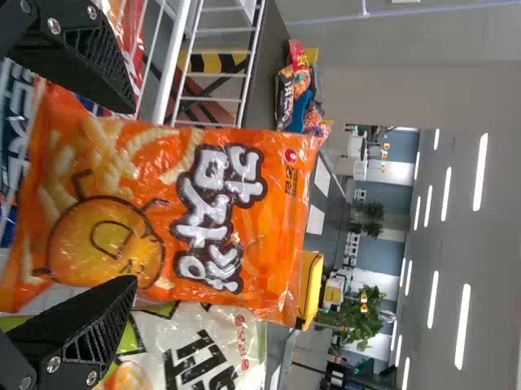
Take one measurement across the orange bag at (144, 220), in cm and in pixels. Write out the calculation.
Real span ≈ 19.6 cm
Endpoints: (21, 196), (300, 252)
Span in pixels = √((300 − 21)² + (252 − 196)²) = 285 px
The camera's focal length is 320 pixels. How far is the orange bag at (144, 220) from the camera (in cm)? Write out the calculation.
Depth = focal length × real span ÷ span in pixels = 320 × 19.6 ÷ 285 = 22.0 cm
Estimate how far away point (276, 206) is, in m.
0.23
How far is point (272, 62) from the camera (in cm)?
116.1
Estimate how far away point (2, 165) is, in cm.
26.7
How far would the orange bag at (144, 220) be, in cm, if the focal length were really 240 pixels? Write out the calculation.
Depth = focal length × real span ÷ span in pixels = 240 × 19.6 ÷ 285 = 16.5 cm
